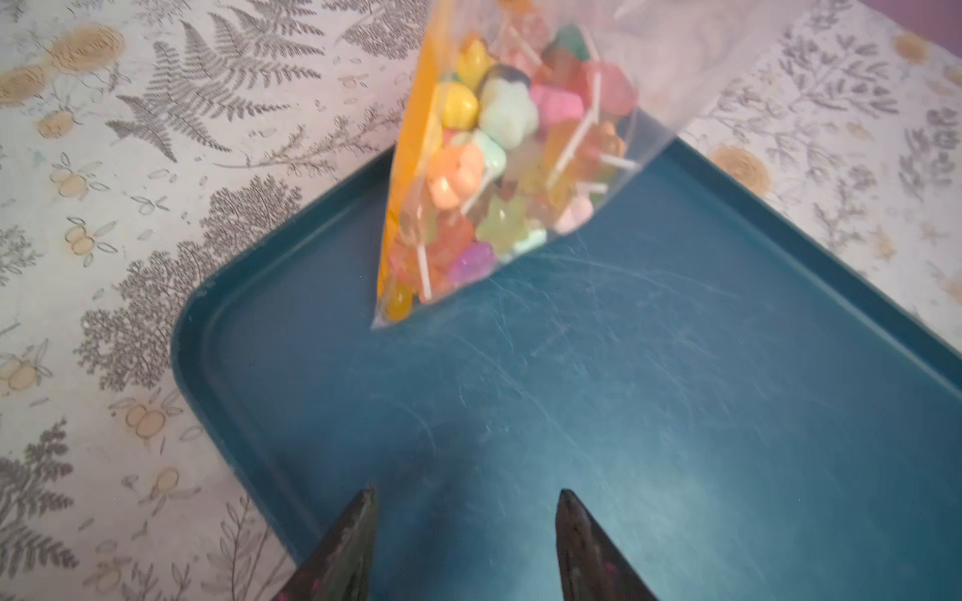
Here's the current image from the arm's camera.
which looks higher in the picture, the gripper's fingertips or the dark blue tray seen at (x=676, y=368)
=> the dark blue tray seen at (x=676, y=368)
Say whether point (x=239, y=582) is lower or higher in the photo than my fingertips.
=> lower
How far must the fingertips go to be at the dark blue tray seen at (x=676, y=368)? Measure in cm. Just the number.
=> 11.5
